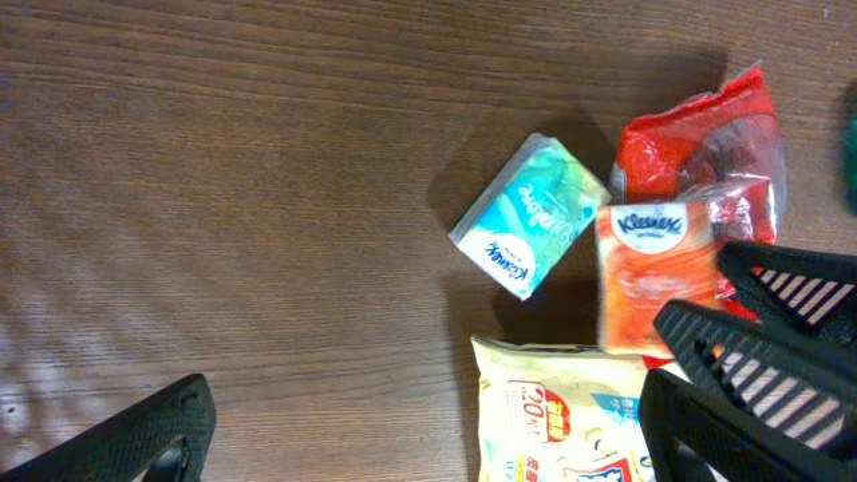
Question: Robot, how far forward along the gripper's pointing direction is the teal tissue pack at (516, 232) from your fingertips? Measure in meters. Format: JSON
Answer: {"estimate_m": 0.136}

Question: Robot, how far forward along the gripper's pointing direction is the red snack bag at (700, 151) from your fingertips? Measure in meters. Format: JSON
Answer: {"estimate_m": 0.141}

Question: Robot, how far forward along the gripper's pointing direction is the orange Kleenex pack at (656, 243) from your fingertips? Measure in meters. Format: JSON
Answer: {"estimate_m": 0.121}

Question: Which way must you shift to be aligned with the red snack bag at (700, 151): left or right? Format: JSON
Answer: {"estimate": "right"}

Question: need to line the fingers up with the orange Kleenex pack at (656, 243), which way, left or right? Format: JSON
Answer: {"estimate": "right"}

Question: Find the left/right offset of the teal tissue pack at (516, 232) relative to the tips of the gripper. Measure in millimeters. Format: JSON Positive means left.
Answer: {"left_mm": -45}

